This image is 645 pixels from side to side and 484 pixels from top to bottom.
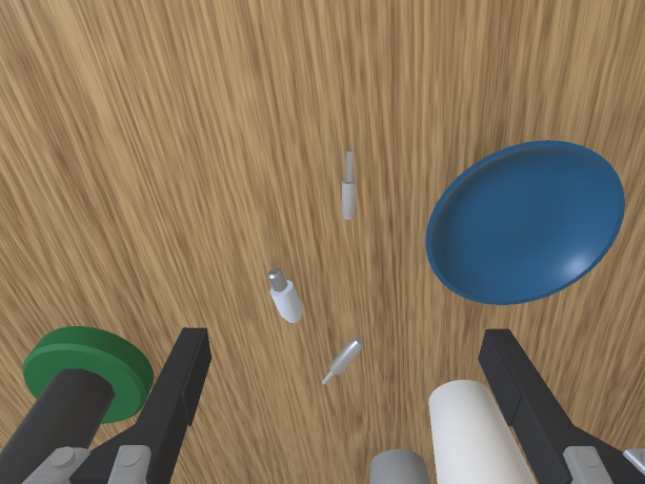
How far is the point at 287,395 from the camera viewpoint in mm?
343

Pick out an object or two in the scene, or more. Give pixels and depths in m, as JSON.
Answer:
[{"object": "bowl", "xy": [525, 222], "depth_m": 0.249}, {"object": "plug", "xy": [344, 358], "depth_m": 0.305}, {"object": "cup", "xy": [475, 444], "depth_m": 0.280}]

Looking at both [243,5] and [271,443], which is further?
[271,443]

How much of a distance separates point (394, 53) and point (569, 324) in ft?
0.732

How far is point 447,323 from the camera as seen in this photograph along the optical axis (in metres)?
0.298

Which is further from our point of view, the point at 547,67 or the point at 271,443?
the point at 271,443

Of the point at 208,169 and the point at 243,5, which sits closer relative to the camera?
the point at 243,5

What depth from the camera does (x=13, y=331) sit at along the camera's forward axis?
0.311 meters

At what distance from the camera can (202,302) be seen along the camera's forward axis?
29.2 cm

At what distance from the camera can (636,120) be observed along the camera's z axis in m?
0.220

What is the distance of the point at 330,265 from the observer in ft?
0.896

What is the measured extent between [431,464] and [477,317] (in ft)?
0.601

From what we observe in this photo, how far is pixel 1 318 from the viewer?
30.4 cm

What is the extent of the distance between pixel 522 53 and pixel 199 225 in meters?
0.198

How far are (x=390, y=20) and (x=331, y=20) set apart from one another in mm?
27

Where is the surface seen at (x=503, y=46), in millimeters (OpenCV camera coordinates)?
(86, -93, 202)

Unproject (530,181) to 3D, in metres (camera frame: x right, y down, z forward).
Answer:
(0.115, -0.034, 0.235)

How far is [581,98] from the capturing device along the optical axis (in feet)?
0.703
